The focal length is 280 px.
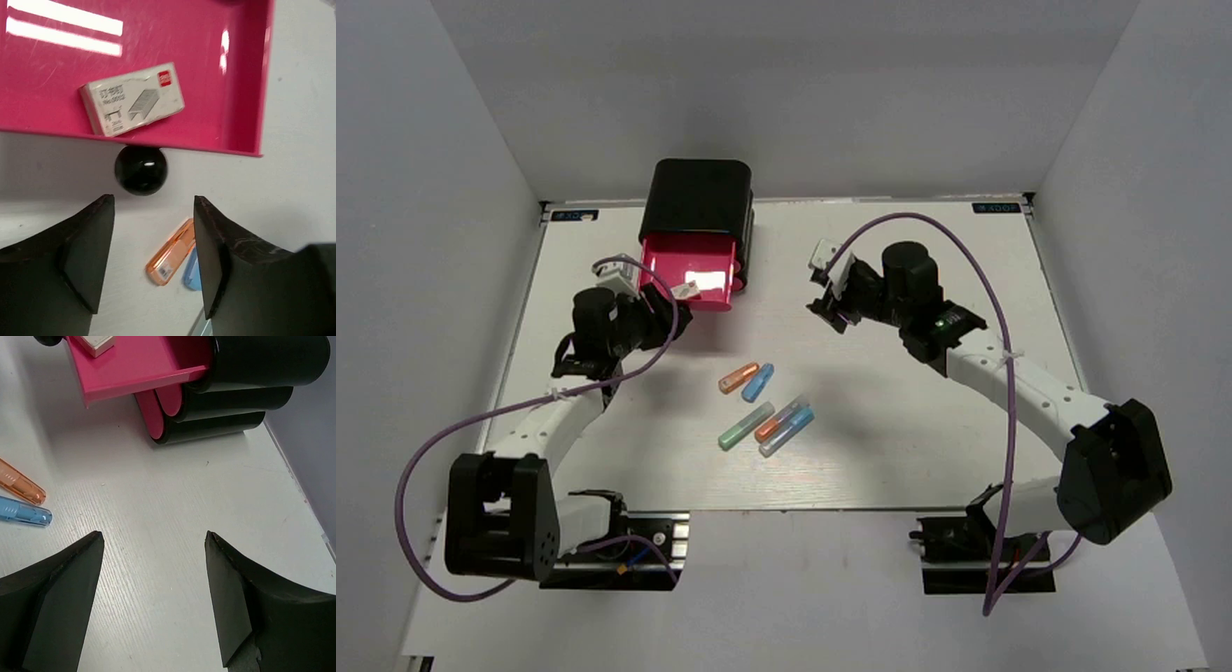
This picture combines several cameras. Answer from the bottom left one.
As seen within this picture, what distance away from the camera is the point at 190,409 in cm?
33.1

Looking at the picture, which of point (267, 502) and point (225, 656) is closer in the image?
point (225, 656)

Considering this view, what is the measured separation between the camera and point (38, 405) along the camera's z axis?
36.8 cm

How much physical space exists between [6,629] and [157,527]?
0.324m

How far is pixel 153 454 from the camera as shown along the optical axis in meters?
0.416

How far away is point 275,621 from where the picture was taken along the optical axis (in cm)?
5.8

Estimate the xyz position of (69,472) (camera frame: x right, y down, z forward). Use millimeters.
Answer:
(-129, -41, 356)

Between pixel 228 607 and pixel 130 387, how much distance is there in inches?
9.03

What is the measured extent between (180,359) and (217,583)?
10.69 inches

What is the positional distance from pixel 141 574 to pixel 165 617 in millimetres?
63

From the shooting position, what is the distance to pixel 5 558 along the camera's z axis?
0.299 meters

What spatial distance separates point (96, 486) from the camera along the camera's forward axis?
36.6 centimetres

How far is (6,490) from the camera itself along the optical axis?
0.318 metres

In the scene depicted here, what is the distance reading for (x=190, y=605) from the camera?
1.208 feet

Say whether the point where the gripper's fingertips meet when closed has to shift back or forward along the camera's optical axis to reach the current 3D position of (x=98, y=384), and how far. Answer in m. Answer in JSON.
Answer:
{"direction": "forward", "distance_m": 0.128}

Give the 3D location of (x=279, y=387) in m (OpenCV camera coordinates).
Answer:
(0.158, -0.164, 0.389)

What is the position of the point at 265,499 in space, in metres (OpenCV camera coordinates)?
(0.170, -0.008, 0.481)

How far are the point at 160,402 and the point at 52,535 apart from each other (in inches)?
8.55

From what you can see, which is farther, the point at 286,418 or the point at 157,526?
the point at 286,418

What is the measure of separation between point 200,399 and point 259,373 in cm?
7.1

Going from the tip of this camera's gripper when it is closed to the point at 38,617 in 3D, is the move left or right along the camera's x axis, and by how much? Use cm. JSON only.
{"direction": "left", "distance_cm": 2.8}

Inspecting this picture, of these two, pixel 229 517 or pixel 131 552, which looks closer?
pixel 131 552

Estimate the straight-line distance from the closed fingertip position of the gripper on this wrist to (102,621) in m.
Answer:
0.219

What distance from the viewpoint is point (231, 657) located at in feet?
0.309

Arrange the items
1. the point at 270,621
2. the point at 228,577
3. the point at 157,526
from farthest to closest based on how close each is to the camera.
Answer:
the point at 157,526 > the point at 228,577 > the point at 270,621

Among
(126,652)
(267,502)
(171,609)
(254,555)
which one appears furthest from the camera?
(267,502)

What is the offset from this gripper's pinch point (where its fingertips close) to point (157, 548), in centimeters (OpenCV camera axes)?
(-0.7, 4.2, 22.5)
